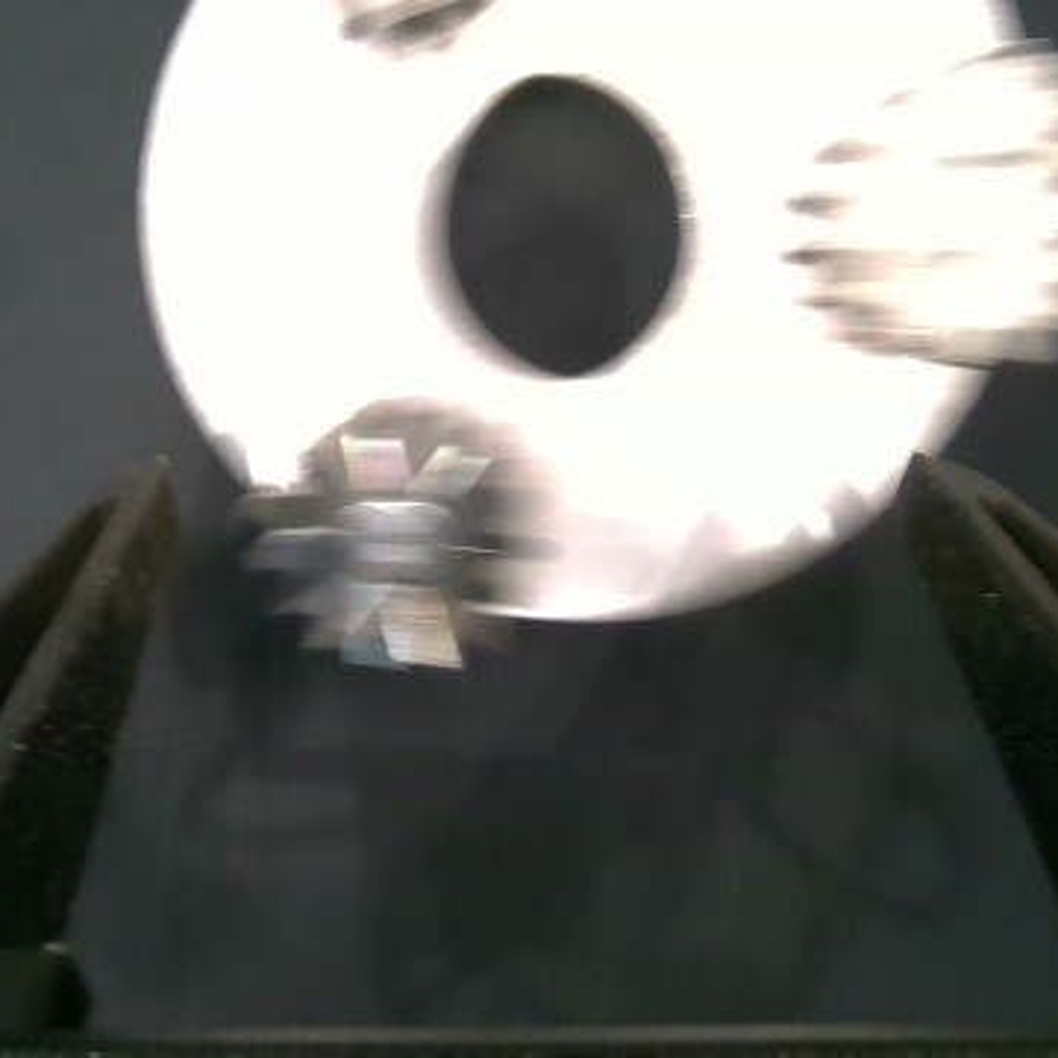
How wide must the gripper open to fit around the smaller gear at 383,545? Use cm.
Around 4.2 cm

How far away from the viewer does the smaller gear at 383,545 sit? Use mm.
Around 155 mm

